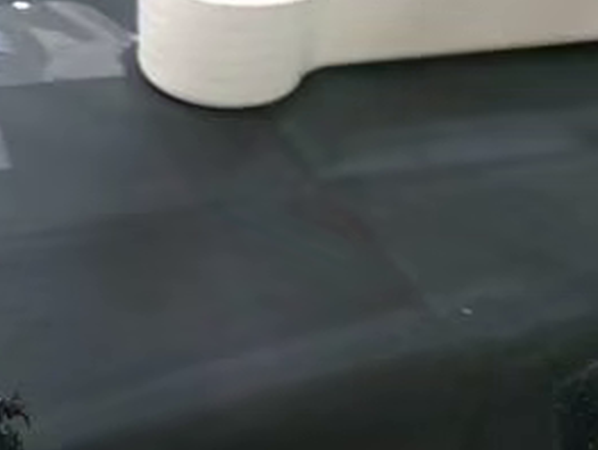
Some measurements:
So how far away from us is the surface at <521, 228> in this picture in centimetres?
Answer: approximately 24.8 centimeters
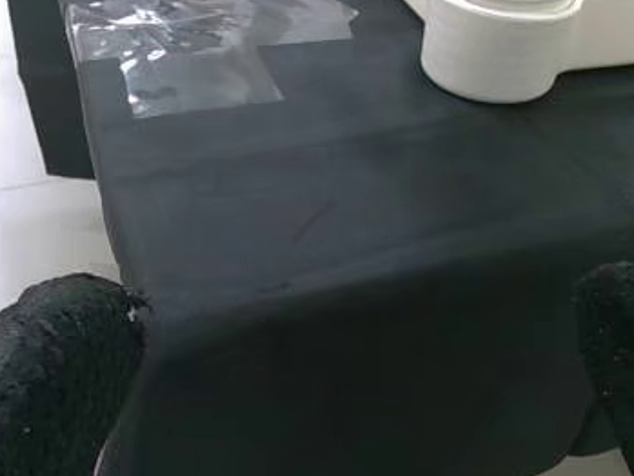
So how far away from us is the surface at <311, 218> in this picture in centimetres?
Answer: approximately 21.5 centimeters
